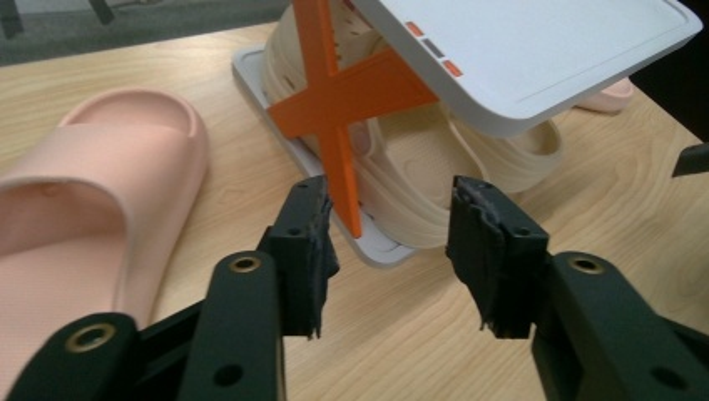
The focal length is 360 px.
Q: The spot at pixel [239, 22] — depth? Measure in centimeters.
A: 139.1 cm.
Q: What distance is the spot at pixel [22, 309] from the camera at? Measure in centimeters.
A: 21.5 cm.
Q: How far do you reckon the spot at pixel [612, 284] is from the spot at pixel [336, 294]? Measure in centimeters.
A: 21.7 cm.
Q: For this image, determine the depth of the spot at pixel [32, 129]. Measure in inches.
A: 10.8 in.
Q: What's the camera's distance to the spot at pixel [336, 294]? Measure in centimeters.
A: 26.6 cm.
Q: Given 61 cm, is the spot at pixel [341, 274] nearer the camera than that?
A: Yes.
